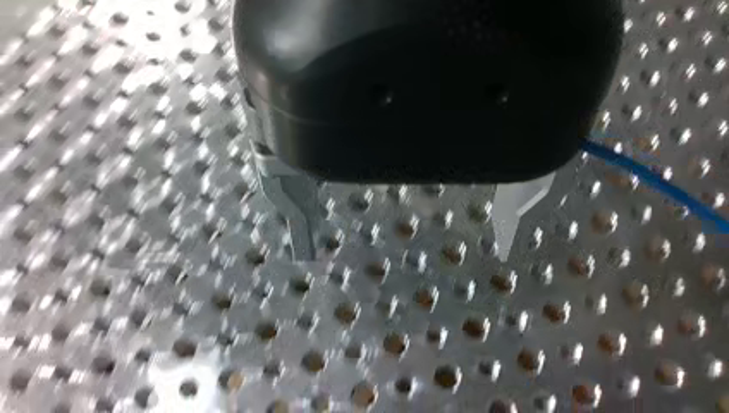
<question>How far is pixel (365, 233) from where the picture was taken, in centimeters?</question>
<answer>19.4 centimeters from the camera.</answer>
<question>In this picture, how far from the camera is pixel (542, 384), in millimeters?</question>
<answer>I'd estimate 173 millimeters.</answer>
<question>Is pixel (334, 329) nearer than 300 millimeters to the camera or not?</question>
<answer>Yes</answer>
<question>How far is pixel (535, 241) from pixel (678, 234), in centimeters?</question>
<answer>Roughly 5.1 centimeters in a straight line.</answer>
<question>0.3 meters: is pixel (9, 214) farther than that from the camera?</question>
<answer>No</answer>
